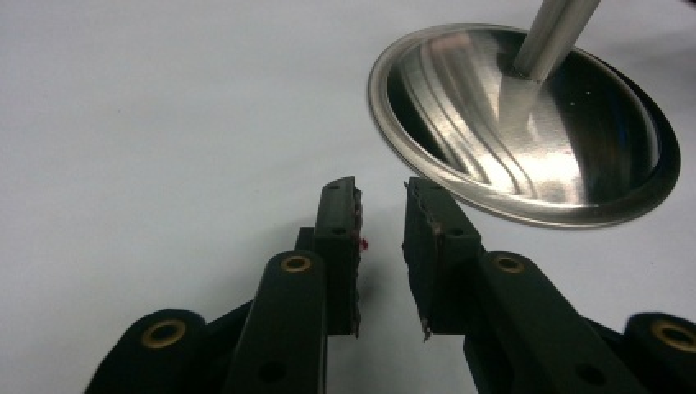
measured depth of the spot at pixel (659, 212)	5.6 inches
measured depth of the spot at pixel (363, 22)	8.6 inches
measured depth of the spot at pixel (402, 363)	4.1 inches
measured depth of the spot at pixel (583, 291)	4.7 inches
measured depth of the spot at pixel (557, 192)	5.6 inches
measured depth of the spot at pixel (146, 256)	4.7 inches
